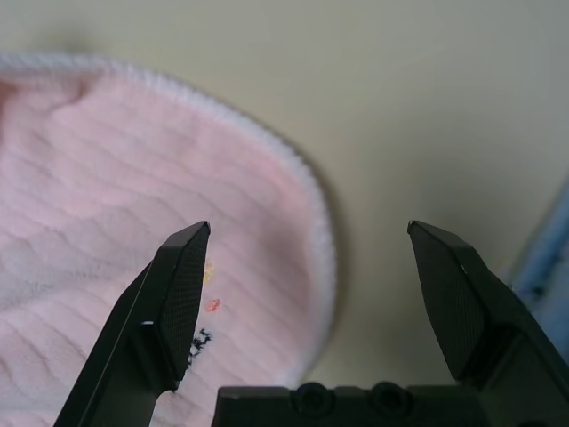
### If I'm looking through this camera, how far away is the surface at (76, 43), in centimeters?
20 cm.

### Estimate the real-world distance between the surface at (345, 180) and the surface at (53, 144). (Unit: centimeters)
16 cm.

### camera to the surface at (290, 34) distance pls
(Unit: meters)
0.19 m.

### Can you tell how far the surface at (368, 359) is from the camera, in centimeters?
19 cm.

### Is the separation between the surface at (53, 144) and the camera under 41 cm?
Yes.

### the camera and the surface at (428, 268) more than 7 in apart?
No.

